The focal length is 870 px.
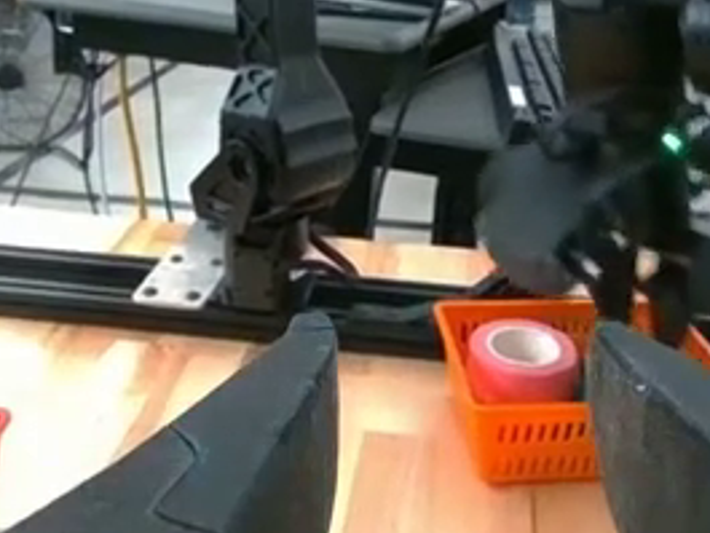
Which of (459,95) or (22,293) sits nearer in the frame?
(22,293)

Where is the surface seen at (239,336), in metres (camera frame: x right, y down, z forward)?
(-0.075, 0.045, 0.585)

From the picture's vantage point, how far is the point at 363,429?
0.51 metres

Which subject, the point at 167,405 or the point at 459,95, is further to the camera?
the point at 459,95

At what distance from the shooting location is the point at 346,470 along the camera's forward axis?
1.555ft

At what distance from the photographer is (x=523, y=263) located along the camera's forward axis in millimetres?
383

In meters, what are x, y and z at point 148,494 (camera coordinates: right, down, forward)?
(-0.015, 0.017, 0.066)

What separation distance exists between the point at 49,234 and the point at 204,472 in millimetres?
670

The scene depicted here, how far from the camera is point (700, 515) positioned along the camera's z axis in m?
0.08

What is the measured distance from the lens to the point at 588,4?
355 millimetres

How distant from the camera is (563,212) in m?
0.38

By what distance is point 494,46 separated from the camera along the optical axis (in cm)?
105.8

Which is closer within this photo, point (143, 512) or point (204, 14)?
point (143, 512)

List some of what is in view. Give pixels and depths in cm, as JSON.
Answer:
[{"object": "orange basket", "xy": [529, 437], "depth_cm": 44.7}]

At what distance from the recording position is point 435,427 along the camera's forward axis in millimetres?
512

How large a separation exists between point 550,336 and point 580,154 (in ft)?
0.45

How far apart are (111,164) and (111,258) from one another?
2.56 m

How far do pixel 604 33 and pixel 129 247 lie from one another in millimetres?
438
